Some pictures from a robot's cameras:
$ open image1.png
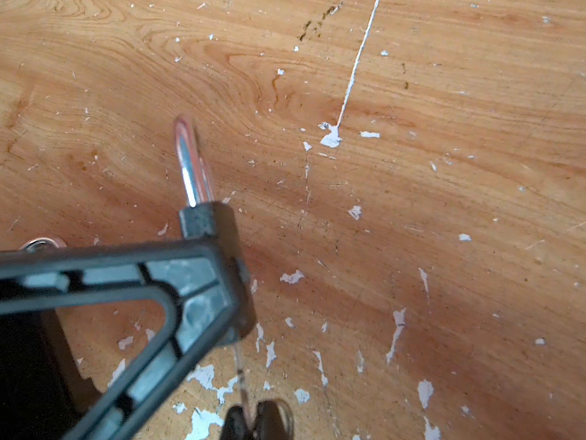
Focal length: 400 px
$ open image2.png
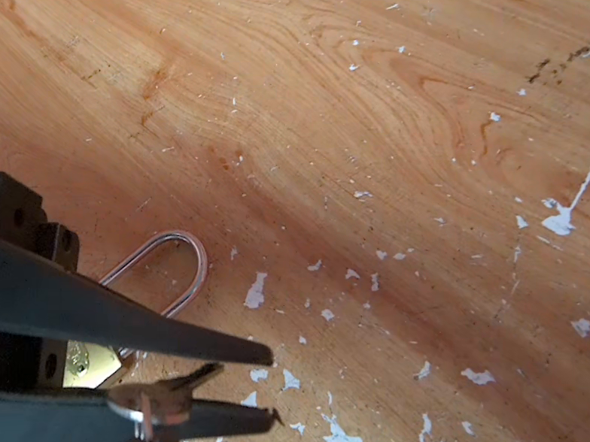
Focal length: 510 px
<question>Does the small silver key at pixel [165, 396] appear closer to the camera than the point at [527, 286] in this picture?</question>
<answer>yes</answer>
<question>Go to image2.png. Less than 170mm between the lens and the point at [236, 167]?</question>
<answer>no</answer>
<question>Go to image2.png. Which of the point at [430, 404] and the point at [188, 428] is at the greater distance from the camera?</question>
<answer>point at [430, 404]</answer>
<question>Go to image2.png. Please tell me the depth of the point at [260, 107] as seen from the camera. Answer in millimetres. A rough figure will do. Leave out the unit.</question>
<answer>325</answer>
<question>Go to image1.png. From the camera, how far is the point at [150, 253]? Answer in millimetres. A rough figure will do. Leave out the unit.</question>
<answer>77</answer>
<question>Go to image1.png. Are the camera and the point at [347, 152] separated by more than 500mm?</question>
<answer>no</answer>
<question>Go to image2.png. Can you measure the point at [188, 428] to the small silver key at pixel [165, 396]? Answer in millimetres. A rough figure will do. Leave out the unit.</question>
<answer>9</answer>
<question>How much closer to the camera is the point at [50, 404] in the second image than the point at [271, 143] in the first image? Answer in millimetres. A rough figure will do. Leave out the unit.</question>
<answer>122</answer>
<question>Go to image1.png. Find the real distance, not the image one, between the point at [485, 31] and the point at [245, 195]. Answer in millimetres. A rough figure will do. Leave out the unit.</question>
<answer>160</answer>
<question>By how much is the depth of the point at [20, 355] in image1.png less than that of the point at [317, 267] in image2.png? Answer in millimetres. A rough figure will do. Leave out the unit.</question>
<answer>182</answer>
